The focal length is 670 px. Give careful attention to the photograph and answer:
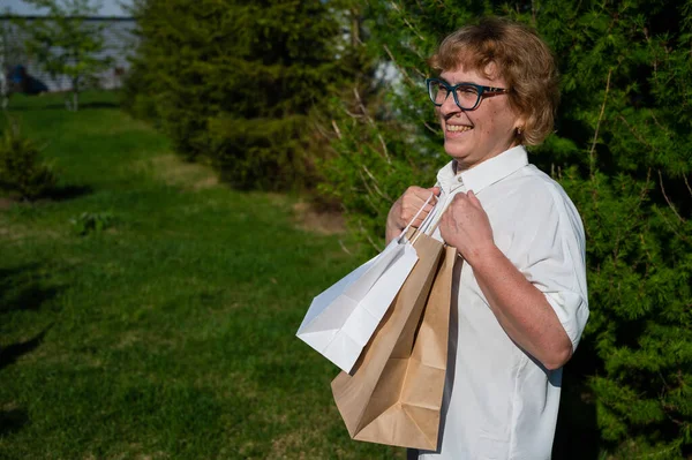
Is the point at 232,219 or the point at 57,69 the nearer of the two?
the point at 232,219

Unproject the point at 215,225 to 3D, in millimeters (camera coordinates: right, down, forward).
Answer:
(-1824, -64, 9359)

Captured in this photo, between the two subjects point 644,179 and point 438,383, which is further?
point 644,179

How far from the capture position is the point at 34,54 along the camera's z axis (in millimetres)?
27328

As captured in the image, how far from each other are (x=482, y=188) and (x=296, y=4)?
8842 mm

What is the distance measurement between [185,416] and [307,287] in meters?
2.66

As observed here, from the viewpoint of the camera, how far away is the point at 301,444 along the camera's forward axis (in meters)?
3.94

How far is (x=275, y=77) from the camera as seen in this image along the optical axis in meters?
10.2

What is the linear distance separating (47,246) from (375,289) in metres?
7.58

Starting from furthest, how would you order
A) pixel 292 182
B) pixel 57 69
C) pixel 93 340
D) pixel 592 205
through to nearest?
1. pixel 57 69
2. pixel 292 182
3. pixel 93 340
4. pixel 592 205

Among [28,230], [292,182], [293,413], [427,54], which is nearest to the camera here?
[427,54]

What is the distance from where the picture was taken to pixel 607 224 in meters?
2.81

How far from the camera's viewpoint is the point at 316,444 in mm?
3934

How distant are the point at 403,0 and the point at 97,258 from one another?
5.41 m

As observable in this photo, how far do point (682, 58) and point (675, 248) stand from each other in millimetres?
807

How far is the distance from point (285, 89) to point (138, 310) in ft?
17.8

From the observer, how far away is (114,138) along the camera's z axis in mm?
17641

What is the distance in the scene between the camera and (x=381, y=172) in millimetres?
3918

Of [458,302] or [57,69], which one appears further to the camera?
[57,69]

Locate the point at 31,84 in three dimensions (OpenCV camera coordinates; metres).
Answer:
(-16.11, -7.45, 34.44)

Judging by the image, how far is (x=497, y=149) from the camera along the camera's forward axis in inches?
70.1

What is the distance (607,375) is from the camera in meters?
3.48

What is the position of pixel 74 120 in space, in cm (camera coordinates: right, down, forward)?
(-883, -356, 2184)
